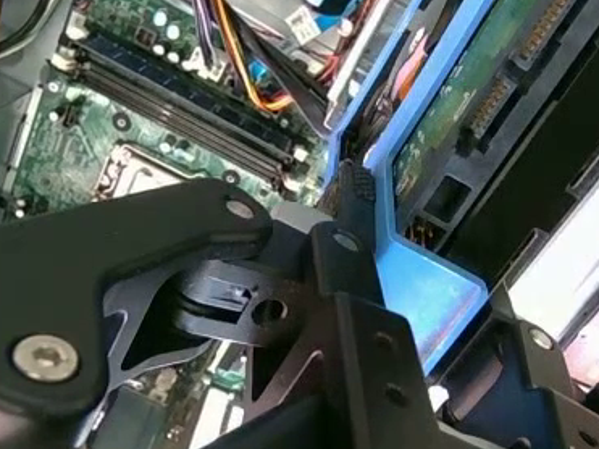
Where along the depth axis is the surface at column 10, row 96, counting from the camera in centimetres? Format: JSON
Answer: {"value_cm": 40.7}
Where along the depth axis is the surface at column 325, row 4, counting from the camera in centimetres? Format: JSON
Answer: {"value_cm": 18.8}
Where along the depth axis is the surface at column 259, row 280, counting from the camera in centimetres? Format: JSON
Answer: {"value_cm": 10.7}
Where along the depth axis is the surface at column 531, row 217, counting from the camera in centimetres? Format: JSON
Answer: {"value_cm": 13.3}
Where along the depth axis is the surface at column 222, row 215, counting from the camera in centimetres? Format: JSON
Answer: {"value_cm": 10.6}
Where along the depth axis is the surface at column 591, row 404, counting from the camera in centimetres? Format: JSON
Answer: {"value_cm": 11.1}
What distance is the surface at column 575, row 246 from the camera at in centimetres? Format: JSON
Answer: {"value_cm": 43.6}
